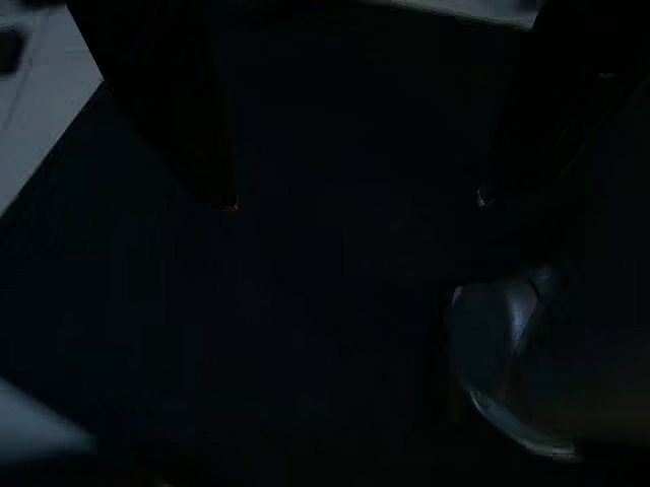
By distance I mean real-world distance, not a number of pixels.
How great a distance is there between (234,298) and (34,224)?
0.208 meters

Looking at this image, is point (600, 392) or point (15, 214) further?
point (15, 214)

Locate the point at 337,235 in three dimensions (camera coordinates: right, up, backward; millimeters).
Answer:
(11, 2, -351)

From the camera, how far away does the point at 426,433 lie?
0.273 meters

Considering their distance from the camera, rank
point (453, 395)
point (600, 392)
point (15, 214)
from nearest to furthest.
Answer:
point (600, 392)
point (453, 395)
point (15, 214)

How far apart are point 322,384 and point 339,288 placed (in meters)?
0.074

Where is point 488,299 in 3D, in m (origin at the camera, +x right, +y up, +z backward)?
(0.094, -0.035, -0.237)

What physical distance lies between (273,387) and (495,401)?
151 millimetres

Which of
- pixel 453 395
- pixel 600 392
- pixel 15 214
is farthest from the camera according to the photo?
pixel 15 214

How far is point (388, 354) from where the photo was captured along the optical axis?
0.302 metres

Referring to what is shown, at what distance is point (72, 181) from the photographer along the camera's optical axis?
391 mm

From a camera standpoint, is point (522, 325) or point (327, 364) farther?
point (327, 364)

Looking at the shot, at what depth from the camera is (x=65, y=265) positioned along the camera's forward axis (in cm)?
35.5

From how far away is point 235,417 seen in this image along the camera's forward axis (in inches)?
11.60

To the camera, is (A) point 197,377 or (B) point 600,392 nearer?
(B) point 600,392

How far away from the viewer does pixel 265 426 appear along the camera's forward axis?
0.291 meters

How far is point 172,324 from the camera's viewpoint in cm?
32.7

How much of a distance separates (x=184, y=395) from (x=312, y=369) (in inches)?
3.78

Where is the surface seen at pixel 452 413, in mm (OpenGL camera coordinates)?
(84, -116, -271)

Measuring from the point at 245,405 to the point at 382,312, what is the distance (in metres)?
0.122

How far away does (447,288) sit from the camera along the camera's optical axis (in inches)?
12.43

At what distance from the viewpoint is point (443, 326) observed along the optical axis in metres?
0.303

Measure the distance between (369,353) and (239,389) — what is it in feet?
0.326
